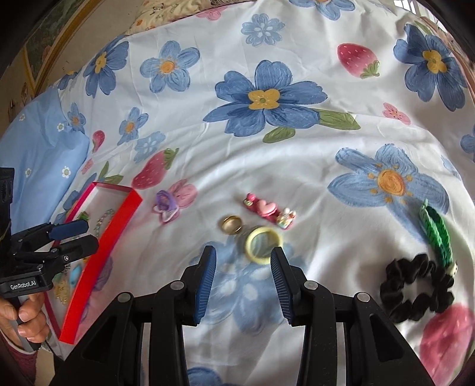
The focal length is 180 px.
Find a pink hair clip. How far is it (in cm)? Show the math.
Position in the image: (267, 210)
Endpoints: (245, 198), (292, 221)
Size in the image = √((292 − 245)² + (221 − 198)²) = 52 px
Physical size ≈ 5.8 cm
Distance = focal length × physical size ÷ size in the image = 180 × 5.8 ÷ 52 = 20.1 cm
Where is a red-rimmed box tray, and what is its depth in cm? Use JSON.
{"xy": [101, 197], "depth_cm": 31.3}
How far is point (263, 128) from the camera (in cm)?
31.7
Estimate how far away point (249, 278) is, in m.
0.158
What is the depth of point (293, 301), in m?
0.071
